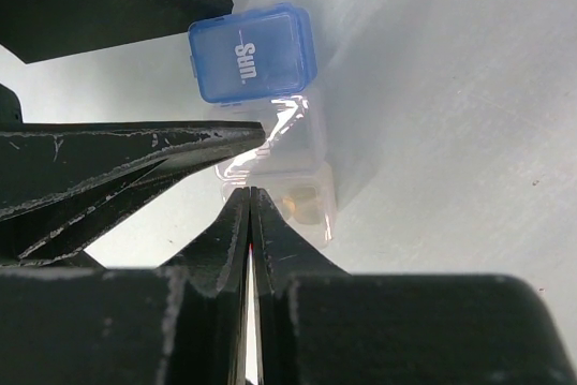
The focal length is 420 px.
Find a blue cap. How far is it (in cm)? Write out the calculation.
Position in the image: (252, 55)
Edge pixels: (246, 12), (259, 98)
Size in the image = √((259 − 246)² + (98 − 12)²) = 87 px
Actual size ≈ 2.8 cm
Depth = focal length × actual size ÷ size in the image = 420 × 2.8 ÷ 87 = 13.5 cm
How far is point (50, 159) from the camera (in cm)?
8.7
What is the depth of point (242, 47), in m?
0.135
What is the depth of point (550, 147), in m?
0.136
